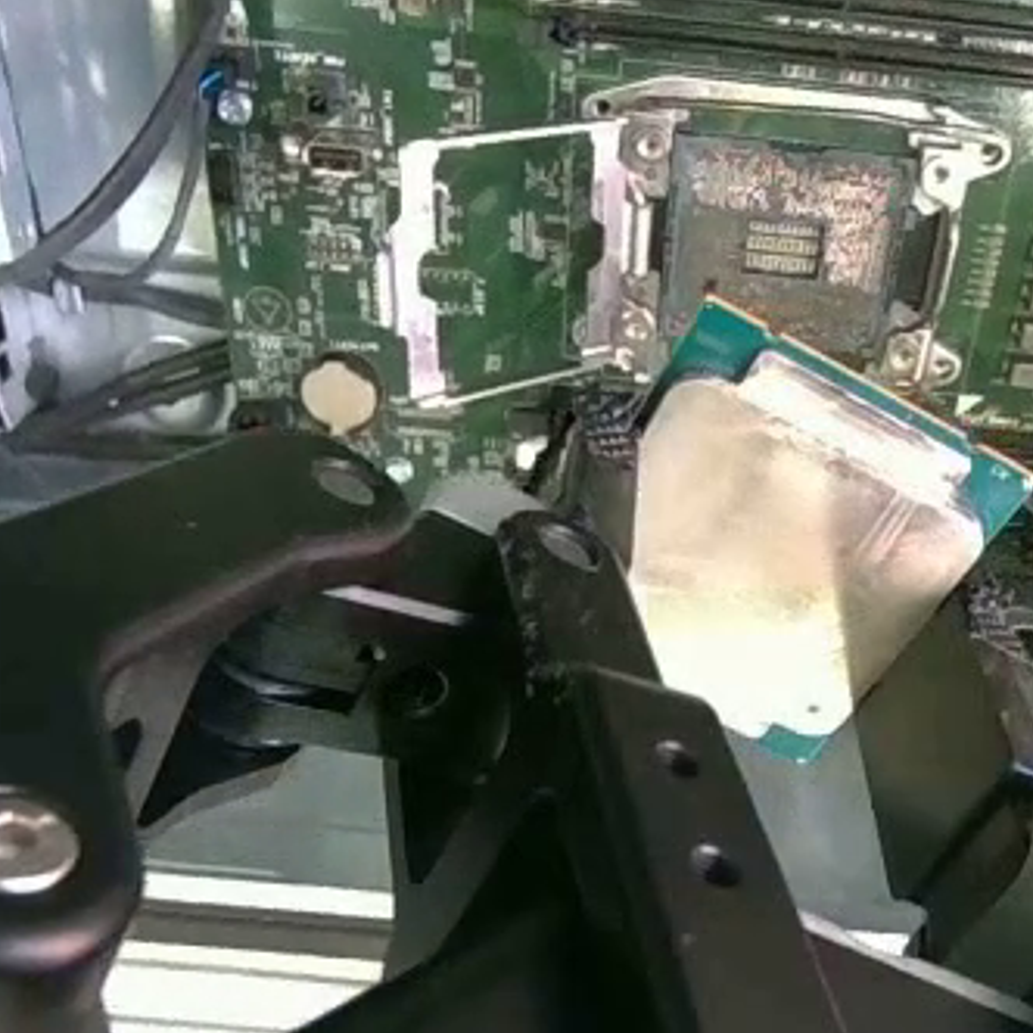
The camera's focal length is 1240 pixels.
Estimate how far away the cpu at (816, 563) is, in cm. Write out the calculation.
Physical size ≈ 4.1 cm
Opposite edges: (636, 460), (923, 624)
Size in the image = √((923 - 636)² + (624 - 460)²) = 331 px
Depth = focal length × physical size / size in the image = 1240 × 4.1 / 331 = 15.4 cm
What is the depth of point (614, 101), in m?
0.290
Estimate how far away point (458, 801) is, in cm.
10.8
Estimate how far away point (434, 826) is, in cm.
10.7
